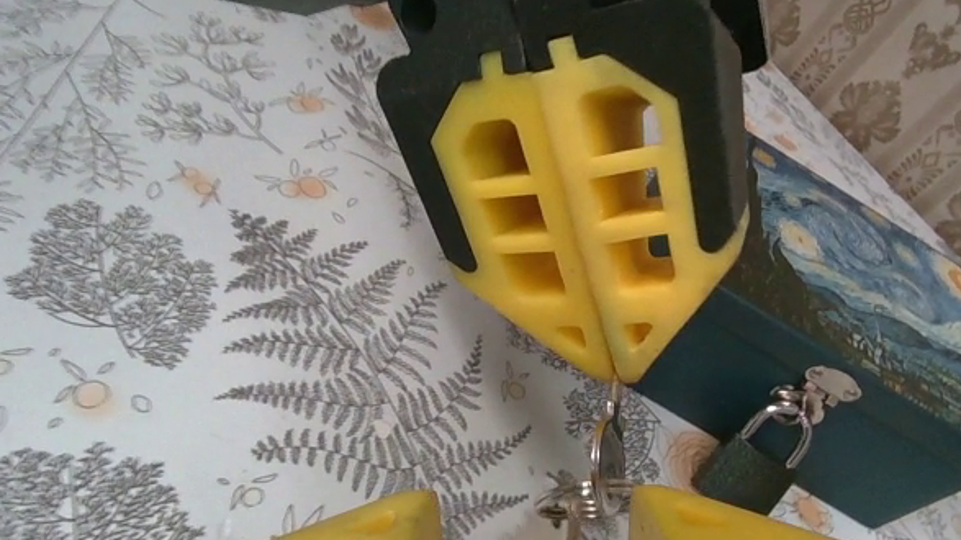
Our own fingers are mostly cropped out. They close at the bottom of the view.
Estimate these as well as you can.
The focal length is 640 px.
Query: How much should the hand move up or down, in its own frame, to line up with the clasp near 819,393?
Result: down: 7.4 cm
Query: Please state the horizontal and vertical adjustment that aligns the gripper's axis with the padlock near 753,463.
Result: right: 8.9 cm, down: 10.2 cm
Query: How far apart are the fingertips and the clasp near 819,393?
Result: around 19.0 cm
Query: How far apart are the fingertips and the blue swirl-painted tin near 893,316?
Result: around 23.3 cm
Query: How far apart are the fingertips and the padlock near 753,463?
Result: around 18.5 cm
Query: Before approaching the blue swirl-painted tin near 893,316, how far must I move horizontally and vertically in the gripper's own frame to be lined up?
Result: right: 15.4 cm, down: 5.8 cm
